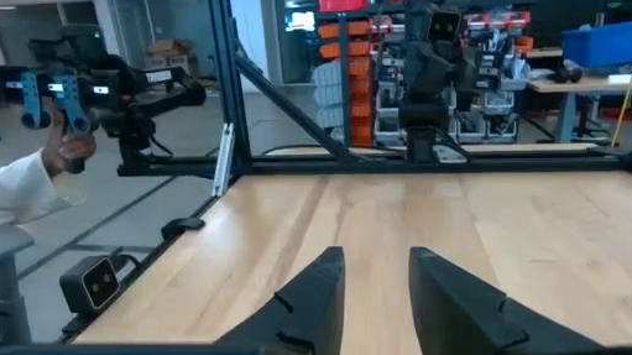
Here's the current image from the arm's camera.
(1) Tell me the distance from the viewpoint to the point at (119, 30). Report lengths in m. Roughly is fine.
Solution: About 5.09 metres.
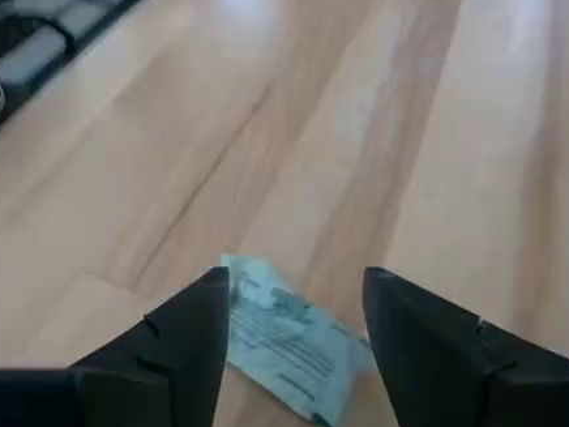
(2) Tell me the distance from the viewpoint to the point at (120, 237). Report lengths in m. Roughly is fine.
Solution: About 0.15 metres.
